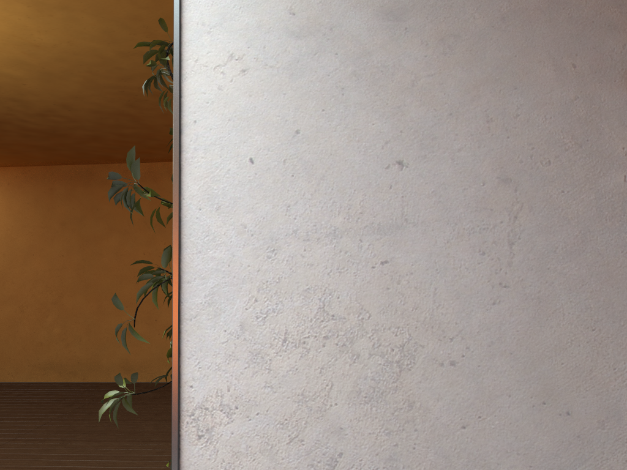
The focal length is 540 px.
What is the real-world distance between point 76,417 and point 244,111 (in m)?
4.98

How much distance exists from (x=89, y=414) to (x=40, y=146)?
3.22 m

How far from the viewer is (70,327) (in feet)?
24.5

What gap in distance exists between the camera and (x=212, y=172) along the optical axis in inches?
62.7

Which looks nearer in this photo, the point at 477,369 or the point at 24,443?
the point at 477,369

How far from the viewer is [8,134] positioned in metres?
5.99

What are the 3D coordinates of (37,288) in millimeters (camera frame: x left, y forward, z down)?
(3838, 7539, 744)

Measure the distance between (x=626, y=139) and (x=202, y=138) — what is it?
1.20m

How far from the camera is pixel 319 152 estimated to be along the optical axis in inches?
61.9

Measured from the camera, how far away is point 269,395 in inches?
60.4

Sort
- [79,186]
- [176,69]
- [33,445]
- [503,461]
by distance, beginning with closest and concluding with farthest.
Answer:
[503,461] → [176,69] → [33,445] → [79,186]

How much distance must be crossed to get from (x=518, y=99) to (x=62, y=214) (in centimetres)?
731

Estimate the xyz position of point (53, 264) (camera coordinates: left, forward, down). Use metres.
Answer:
(3.61, 7.55, 0.40)

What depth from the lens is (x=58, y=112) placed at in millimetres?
5218

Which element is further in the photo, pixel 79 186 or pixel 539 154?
pixel 79 186

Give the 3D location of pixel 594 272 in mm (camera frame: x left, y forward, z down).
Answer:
(-770, 1490, 102)

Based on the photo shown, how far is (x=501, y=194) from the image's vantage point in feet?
5.00

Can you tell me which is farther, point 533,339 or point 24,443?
point 24,443

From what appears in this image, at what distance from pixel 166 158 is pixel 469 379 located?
6460 mm

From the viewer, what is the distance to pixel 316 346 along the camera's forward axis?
153cm

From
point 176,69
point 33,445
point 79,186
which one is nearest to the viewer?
point 176,69

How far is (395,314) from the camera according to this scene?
1.52m

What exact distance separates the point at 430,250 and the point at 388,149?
0.31 meters
